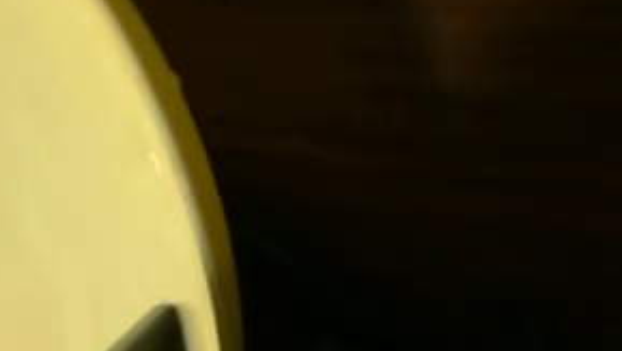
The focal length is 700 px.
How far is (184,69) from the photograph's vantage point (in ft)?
0.458

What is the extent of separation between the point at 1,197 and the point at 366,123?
0.063 m

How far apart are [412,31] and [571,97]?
0.030m

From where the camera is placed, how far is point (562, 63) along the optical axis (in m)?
0.115

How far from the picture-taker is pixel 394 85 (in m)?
0.125

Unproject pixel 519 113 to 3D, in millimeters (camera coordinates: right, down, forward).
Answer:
(35, -11, 117)

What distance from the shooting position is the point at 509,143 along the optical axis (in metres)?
0.118

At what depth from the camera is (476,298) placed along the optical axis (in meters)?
0.121

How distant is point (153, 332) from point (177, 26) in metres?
0.075

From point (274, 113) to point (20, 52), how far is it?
0.153 ft

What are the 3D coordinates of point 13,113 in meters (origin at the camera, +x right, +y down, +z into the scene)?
(-0.047, -0.010, 0.110)

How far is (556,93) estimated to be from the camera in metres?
0.115

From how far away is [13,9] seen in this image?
105 mm

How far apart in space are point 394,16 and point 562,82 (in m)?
0.031

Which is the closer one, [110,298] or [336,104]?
[110,298]

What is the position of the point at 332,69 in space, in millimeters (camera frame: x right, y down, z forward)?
(4, -20, 129)

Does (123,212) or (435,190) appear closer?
(123,212)

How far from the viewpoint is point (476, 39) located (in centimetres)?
11.9

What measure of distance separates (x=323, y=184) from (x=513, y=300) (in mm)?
38

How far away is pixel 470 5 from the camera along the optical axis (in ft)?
0.392
